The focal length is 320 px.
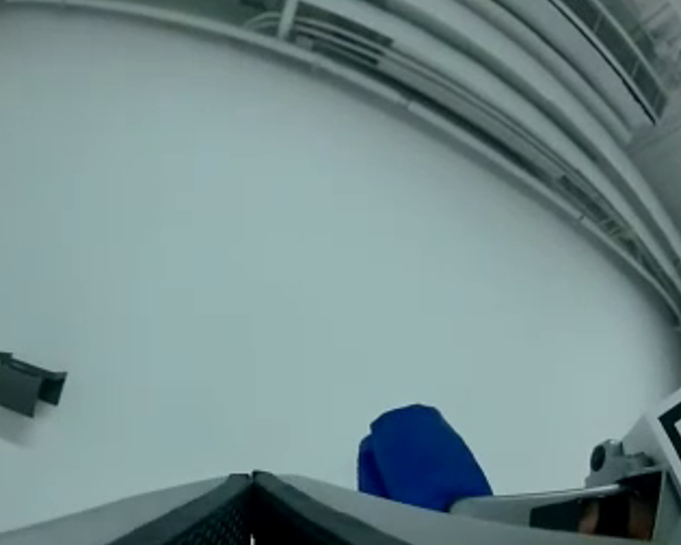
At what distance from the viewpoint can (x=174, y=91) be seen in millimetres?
1020

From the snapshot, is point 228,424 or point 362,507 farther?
point 228,424

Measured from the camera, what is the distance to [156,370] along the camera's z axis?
2.444ft

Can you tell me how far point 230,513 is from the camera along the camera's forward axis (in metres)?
0.076

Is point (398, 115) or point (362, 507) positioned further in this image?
point (398, 115)

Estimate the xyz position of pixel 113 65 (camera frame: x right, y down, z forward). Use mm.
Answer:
(-781, -823, 943)

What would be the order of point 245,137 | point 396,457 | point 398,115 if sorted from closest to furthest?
1. point 396,457
2. point 245,137
3. point 398,115

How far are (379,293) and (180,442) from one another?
795 millimetres

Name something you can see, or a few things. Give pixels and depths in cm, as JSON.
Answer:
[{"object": "cloth", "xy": [422, 455], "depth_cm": 20.3}]

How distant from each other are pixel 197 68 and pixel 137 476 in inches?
56.11

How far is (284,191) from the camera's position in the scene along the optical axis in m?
1.098

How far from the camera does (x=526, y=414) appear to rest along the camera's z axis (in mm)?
1382

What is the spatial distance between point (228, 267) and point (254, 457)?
563 mm

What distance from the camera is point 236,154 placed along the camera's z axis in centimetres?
105.6

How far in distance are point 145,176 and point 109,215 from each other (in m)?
0.176

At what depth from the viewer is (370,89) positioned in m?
1.387

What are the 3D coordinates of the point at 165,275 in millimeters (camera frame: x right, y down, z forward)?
(-487, 0, 832)

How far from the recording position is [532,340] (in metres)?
1.518
